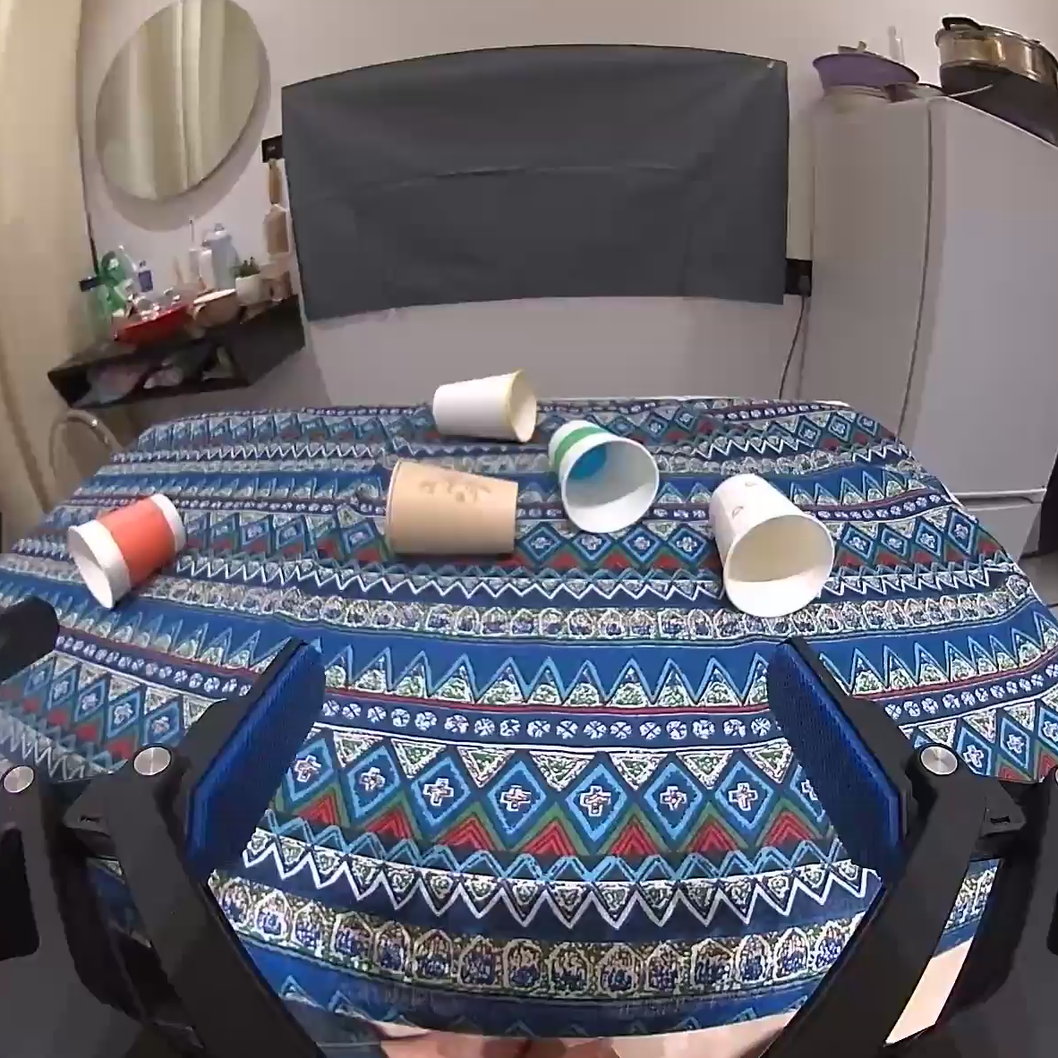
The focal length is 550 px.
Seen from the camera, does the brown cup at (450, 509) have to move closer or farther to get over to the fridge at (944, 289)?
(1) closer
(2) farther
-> 2
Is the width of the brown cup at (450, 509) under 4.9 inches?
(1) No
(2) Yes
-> 2
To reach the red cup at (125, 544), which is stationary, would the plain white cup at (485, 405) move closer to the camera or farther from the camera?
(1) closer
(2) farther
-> 1
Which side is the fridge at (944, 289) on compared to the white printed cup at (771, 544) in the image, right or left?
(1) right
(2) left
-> 1
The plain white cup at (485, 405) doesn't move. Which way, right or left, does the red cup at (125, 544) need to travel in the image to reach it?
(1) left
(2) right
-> 2
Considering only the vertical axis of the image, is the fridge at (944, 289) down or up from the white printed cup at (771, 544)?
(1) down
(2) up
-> 2
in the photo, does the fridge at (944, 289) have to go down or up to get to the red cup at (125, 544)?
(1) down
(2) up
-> 1
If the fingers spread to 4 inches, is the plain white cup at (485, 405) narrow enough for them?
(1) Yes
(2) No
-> 1
